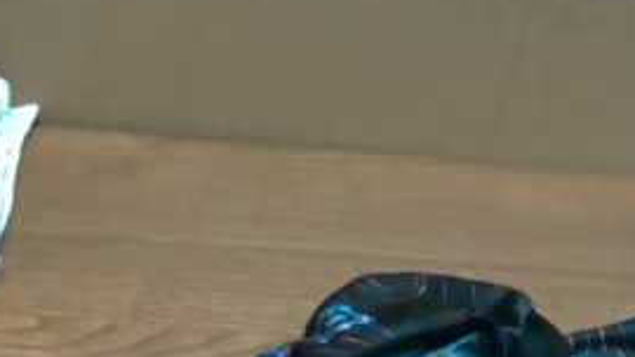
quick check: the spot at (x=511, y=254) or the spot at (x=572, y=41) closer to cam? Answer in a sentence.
Comparing how far the spot at (x=511, y=254) and the spot at (x=572, y=41) are from the camera, the nearer is the spot at (x=511, y=254).
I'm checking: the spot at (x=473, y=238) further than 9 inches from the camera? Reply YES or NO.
YES
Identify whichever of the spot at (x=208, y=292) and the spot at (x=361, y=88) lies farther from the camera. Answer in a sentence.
As for the spot at (x=208, y=292) and the spot at (x=361, y=88), the farther away is the spot at (x=361, y=88).
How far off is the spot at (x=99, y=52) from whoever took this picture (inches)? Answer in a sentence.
From the viewpoint of this photo, the spot at (x=99, y=52) is 23.1 inches away.
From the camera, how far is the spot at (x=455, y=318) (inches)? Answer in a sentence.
The picture puts the spot at (x=455, y=318) at a depth of 14.4 inches.
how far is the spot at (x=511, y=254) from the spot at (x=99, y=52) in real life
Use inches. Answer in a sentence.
The Euclidean distance from the spot at (x=99, y=52) to the spot at (x=511, y=254) measures 13.2 inches.
